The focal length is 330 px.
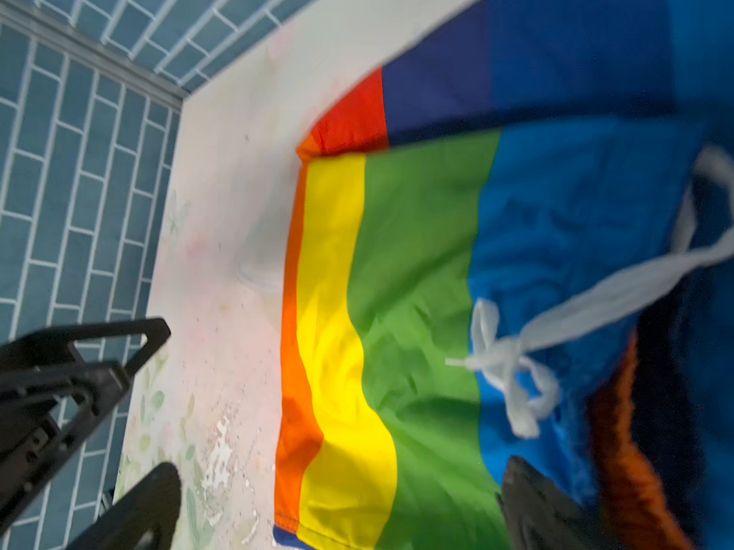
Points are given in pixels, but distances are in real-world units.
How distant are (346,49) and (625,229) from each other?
0.293 metres

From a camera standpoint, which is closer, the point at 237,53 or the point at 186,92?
the point at 237,53

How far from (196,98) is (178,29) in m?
0.111

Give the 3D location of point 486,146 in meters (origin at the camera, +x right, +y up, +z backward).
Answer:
(0.054, 0.055, -0.161)

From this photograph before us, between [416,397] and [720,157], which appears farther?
[416,397]

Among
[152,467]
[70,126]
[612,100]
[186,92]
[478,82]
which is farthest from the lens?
[186,92]

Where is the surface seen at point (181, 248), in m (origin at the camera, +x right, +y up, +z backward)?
(-0.303, 0.040, -0.509)

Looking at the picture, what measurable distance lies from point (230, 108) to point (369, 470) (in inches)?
18.85

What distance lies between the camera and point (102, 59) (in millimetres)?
526

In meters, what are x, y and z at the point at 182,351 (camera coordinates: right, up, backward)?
(-0.268, -0.105, -0.449)

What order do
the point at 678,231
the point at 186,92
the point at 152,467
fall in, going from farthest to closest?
the point at 186,92 → the point at 152,467 → the point at 678,231

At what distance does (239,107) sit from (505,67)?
0.384m

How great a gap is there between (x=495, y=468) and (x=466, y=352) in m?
0.048

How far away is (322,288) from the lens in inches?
8.27

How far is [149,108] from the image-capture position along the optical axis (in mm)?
602

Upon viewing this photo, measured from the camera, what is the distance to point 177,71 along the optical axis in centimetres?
56.0

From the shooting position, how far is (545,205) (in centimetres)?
14.3

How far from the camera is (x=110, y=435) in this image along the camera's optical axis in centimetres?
57.2

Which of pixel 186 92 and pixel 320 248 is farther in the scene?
pixel 186 92

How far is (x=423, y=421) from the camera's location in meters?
0.169

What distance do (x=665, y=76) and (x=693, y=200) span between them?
53 mm

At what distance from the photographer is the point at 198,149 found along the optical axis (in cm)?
52.5

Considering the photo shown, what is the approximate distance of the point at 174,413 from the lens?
43.7 cm
